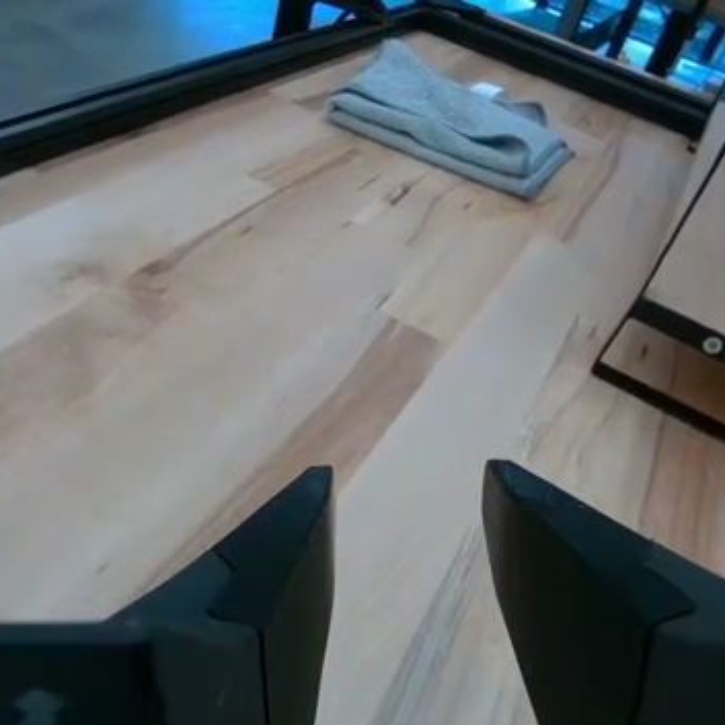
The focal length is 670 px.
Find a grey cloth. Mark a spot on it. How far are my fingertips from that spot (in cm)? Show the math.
Where the fingertips would meet: pixel (407, 492), depth ≈ 11.0 cm
Grey cloth: pixel (483, 136), depth ≈ 45.5 cm
Forward = object depth − fingertip depth = 45.5 − 11.0 = 34.5 cm
Right of the fingertips ≈ 8.5 cm
Down from the fingertips ≈ -18.4 cm
Total distance = √(forward² + right² + down²) = √(34.5² + 8.5² + (-18.4)²) = 40.0 cm
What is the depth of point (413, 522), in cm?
22.7
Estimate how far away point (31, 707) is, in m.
0.036
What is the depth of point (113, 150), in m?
0.365
